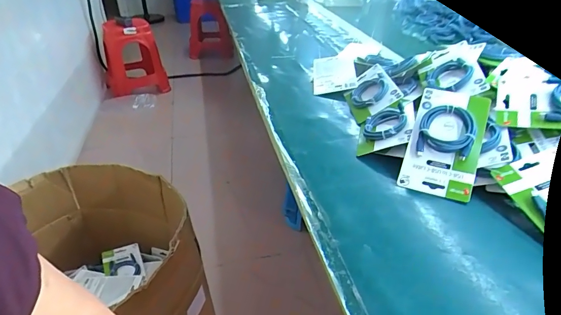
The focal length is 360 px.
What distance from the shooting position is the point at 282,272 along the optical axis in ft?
4.221

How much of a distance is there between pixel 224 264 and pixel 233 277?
0.227 ft

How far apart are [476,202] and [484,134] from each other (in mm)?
113

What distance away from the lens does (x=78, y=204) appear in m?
1.061

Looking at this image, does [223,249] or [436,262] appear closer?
[436,262]

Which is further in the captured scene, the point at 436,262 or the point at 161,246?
the point at 161,246

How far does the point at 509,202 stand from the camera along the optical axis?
51.2cm

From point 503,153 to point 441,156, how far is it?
0.272 feet

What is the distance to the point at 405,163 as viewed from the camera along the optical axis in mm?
553

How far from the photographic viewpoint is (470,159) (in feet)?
1.719

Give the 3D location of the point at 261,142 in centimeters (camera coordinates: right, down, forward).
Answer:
(-9.1, -7.6, 177.8)

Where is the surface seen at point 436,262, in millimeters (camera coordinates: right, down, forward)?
(183, 123, 424)

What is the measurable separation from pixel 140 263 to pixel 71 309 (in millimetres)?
807

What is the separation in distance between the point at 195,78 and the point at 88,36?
0.769 meters

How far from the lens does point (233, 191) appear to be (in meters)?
1.778

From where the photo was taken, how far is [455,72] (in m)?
0.662

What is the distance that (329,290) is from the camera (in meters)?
1.174

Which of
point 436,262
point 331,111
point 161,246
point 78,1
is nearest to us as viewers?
point 436,262

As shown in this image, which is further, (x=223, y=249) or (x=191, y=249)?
(x=223, y=249)

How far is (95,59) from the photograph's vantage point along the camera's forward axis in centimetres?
237.1

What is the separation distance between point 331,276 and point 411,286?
87 millimetres

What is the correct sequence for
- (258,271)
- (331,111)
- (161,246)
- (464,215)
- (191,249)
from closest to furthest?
(464,215) < (331,111) < (191,249) < (161,246) < (258,271)

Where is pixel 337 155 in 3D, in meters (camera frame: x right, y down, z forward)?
(0.096, -0.004, 0.617)
